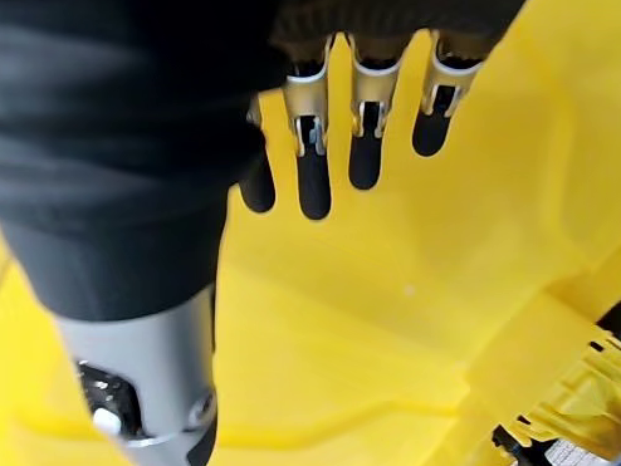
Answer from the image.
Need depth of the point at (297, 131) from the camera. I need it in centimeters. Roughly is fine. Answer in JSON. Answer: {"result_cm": 16}
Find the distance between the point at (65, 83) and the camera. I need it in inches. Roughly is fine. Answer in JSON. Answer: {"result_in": 2}
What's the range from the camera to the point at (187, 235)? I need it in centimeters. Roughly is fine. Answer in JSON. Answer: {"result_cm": 7}
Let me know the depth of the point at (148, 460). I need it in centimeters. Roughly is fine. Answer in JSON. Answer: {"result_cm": 9}
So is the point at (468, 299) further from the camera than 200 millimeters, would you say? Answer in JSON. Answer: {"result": true}
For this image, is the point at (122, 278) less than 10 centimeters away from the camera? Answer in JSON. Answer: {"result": true}
